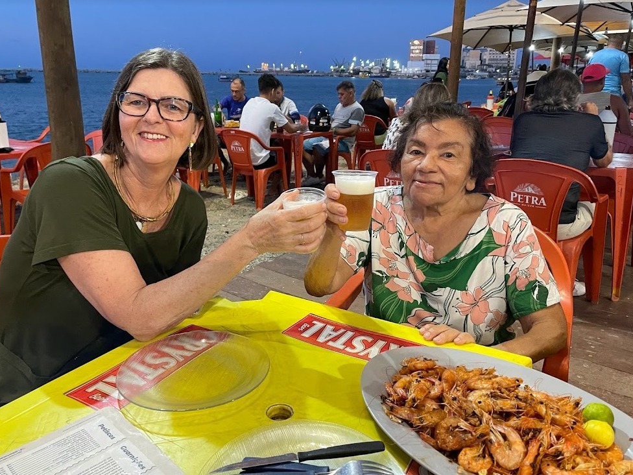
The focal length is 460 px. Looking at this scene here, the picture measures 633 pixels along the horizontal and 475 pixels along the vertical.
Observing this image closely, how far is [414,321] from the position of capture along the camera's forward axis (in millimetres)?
2006

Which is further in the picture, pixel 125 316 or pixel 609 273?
pixel 609 273

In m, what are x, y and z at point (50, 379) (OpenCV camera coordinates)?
(-0.89, 0.48, 1.55)

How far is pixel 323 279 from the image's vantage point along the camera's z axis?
75.8 inches

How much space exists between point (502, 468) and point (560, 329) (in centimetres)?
101

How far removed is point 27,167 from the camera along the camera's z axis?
218 inches

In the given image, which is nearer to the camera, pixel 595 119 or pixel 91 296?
pixel 91 296

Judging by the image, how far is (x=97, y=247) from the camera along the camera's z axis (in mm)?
1371

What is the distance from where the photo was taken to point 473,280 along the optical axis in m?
1.91

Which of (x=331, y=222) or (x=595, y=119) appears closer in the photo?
(x=331, y=222)

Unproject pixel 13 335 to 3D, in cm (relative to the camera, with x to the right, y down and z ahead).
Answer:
(-101, 33, 155)

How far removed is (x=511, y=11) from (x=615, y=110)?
4656 millimetres

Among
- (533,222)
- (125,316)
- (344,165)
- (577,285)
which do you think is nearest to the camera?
(125,316)

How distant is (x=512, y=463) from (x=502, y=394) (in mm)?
200

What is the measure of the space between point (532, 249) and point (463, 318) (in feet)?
1.29

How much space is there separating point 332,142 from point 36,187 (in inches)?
257

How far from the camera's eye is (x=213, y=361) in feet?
4.43

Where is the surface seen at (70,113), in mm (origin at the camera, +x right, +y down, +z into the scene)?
(-1696, -856, 3195)

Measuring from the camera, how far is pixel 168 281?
1367mm

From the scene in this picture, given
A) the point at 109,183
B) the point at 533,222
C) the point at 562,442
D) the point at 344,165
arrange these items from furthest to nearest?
the point at 344,165 → the point at 533,222 → the point at 109,183 → the point at 562,442

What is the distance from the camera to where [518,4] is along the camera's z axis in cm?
1002

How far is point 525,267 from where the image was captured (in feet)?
6.09

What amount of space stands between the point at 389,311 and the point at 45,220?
1.35m
